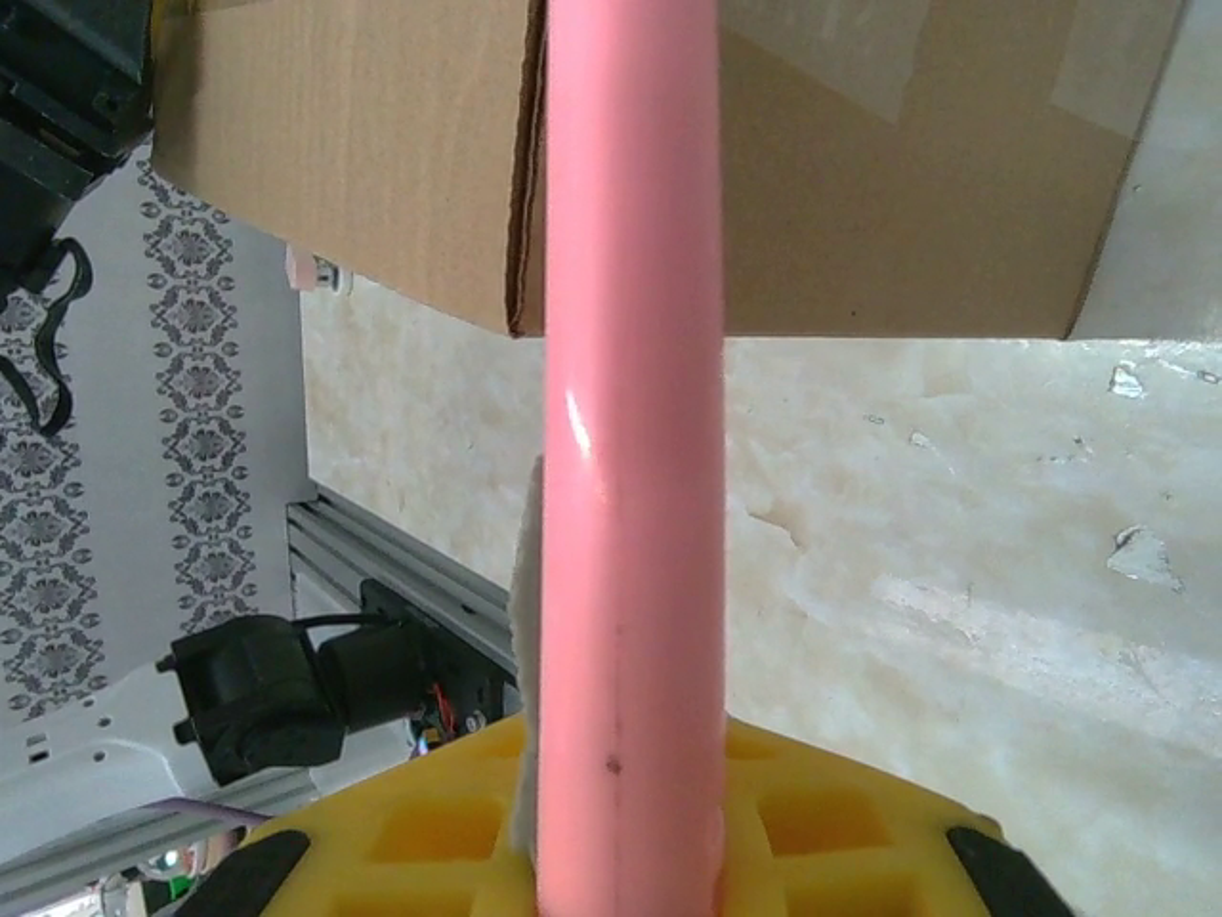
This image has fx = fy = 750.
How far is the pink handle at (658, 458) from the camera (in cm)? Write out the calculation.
Physical size ≈ 1.3 cm
Opposite edges: (547, 457), (723, 459)
Size in pixels = sqrt((723 - 547)^2 + (459 - 457)^2) = 176 px
Distance from the camera = focal length * physical size / size in pixels = 750 * 1.3 / 176 = 5.5 cm
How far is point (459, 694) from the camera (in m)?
0.47
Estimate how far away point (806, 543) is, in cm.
26.1
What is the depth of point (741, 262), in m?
0.12
